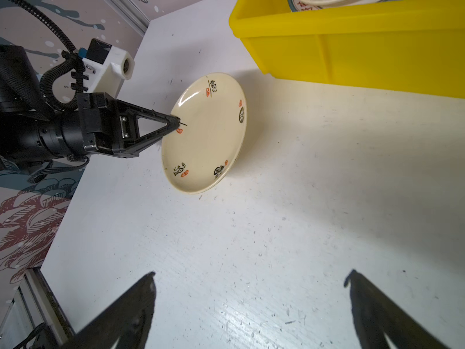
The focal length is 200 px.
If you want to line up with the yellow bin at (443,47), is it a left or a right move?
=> right
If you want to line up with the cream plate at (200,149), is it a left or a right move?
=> left
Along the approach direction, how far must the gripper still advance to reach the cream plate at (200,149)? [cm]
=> about 21.9 centimetres
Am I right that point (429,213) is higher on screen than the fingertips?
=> yes
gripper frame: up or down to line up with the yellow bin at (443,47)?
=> up
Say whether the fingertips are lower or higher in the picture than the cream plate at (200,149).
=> lower
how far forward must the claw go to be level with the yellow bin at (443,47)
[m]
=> about 0.107 metres
